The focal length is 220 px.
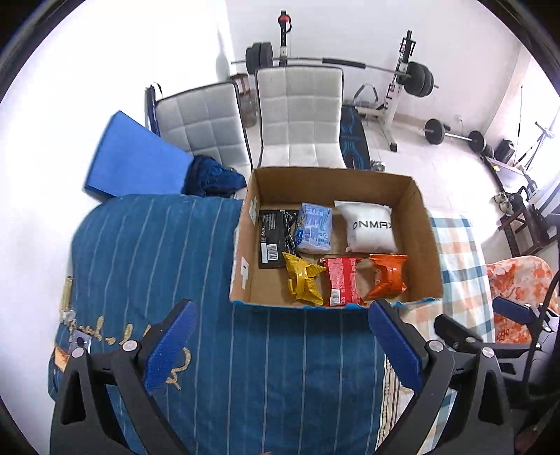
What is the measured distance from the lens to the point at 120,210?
44.2 cm

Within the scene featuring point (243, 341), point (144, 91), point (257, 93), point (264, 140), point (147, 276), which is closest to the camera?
point (243, 341)

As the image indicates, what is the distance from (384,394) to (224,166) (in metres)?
0.99

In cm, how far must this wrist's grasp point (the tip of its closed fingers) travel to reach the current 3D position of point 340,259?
26.0

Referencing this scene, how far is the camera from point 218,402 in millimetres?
284

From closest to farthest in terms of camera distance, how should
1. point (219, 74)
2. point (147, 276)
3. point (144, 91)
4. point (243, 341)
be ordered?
1. point (243, 341)
2. point (147, 276)
3. point (144, 91)
4. point (219, 74)

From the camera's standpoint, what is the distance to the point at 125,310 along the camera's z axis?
35.2cm

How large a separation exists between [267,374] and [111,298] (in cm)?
37.1

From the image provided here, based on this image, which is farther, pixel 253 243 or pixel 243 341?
pixel 253 243

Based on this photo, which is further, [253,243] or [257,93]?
[257,93]

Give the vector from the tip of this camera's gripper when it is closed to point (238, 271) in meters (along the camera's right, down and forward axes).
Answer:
(-0.063, 0.013, 0.180)

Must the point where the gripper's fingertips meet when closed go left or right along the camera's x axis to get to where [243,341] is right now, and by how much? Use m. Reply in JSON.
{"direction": "left", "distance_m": 0.065}

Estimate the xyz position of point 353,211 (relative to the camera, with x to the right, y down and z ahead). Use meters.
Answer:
(0.132, -0.050, 0.380)

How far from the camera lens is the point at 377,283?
0.36 meters

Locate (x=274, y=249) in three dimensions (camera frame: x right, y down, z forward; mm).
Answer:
(-13, 21, 395)

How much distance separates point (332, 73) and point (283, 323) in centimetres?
91.8

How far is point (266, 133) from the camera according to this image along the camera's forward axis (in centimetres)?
93.3

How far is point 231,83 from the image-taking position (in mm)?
626

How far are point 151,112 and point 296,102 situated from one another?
621 mm

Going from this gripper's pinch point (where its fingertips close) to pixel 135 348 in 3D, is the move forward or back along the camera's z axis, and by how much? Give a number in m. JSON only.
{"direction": "back", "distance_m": 0.067}

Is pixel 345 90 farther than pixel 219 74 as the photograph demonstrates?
Yes

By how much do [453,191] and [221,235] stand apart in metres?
1.85

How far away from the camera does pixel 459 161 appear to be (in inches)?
60.20

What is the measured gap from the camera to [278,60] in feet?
3.93

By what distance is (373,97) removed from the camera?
5.029ft

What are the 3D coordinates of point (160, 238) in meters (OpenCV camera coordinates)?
(-0.269, 0.001, 0.424)

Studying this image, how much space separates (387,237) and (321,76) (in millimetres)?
756
